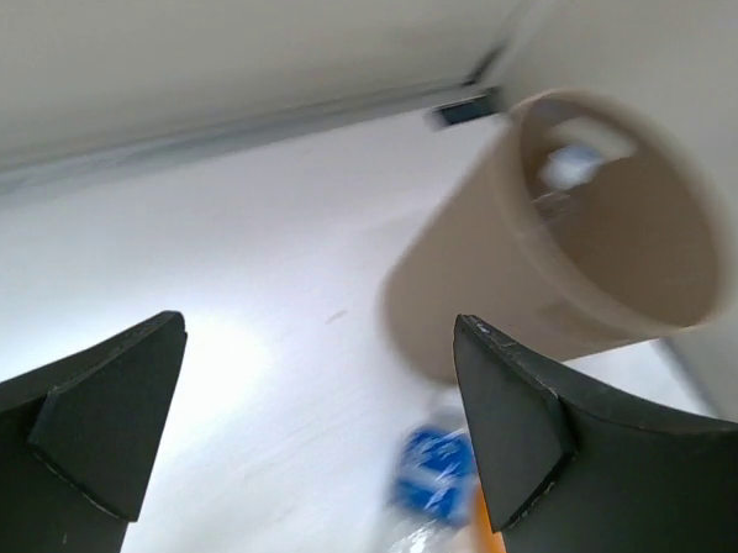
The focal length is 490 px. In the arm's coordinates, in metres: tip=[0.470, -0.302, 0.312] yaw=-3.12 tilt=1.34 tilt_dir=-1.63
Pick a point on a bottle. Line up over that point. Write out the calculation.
Bottle: pixel (432, 493)
Spot straight below the gripper: (215, 436)
Error right in the image: about 0.179 m
Error up in the image: about -0.043 m
Image right, in the arm's axes = (cos(yaw), sin(yaw)) = (cos(-3.12), sin(-3.12)) = (-1.000, -0.022)
Image up, in the arm's axes = (-sin(yaw), cos(yaw)) = (0.022, -1.000)
Move = error right * image right + error up * image up = 0.179 * (-1.000, -0.022) + (-0.043) * (0.022, -1.000) = (-0.180, 0.039) m
Target = tip + move = (0.470, -0.302) + (-0.180, 0.039) = (0.290, -0.263) m
Distance to move = sqrt((-0.180)^2 + 0.039^2) = 0.184 m
Lined up already (within 0.02 m)? 0.184 >= 0.02, so no
